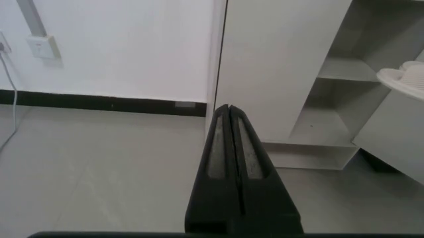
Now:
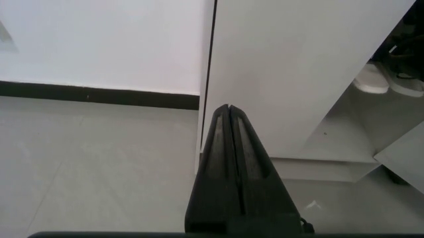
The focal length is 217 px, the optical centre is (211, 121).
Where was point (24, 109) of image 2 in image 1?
[59, 116]
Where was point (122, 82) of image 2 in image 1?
[143, 93]
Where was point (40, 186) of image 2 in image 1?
[75, 174]
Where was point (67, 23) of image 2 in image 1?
[106, 45]
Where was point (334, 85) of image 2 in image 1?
[307, 75]
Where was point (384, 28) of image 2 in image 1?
[332, 34]
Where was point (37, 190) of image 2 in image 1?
[73, 177]
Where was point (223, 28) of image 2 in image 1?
[231, 35]
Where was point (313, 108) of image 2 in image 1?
[295, 95]
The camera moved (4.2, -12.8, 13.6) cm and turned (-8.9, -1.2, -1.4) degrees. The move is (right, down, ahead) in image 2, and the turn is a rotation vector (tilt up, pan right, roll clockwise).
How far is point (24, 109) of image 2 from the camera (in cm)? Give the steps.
In image 1: (59, 116)
Lens distortion: small
Without the rotation = (59, 116) rotated by (8.9, 1.2, 1.4) degrees = (64, 78)
Parallax in x = 64 − 24 = 40 px
Pixels from centre = 64 − 211 = -147 px
Depth = (focal length × move right − pixels from centre × move ahead) ÷ parallax = (217 × 4.2 − (-147) × 13.6) ÷ 40 = (911.4 − (-1999.2)) ÷ 40 = 2910.6 ÷ 40 = 72.8 cm
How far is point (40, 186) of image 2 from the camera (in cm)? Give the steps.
In image 1: (75, 174)
Lens distortion: small
Without the rotation = (75, 174) rotated by (8.9, 1.2, 1.4) degrees = (84, 136)
Parallax in y = 136 − 186 = -50 px
Pixels from centre = 136 − 121 = 15 px
Depth = (focal length × move down − pixels from centre × move ahead) ÷ parallax = (217 × (-12.8) − 15 × 13.6) ÷ (-50) = (-2777.6 − 204) ÷ (-50) = -2981.6 ÷ (-50) = 59.6 cm
